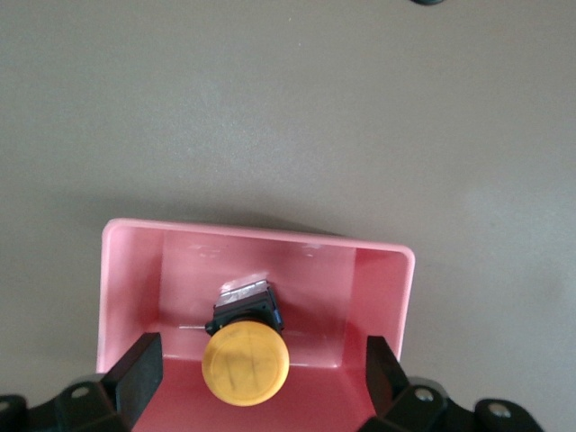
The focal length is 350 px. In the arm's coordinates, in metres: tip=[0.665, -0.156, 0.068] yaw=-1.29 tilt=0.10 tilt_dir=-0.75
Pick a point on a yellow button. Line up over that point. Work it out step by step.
Yellow button: at (247, 360)
Going straight down, the gripper lands at: (267, 344)
Offset right in the image ≈ -0.009 m
Offset up in the image ≈ -0.002 m
Image right, in the arm's axes = (cos(yaw), sin(yaw)) = (cos(-1.29), sin(-1.29)) = (0.277, -0.961)
Image up, in the arm's axes = (-sin(yaw), cos(yaw)) = (0.961, 0.277)
Move = offset right · image right + offset up · image up = -0.009 · (0.277, -0.961) + (-0.002) · (0.961, 0.277) = (-0.004, 0.008) m
New position = tip + move = (0.665, -0.156) + (-0.004, 0.008) = (0.661, -0.148) m
Length of the move = √((-0.004)² + 0.008²) = 0.009 m
Lined up already (within 0.02 m)? 0.009 < 0.02, so yes
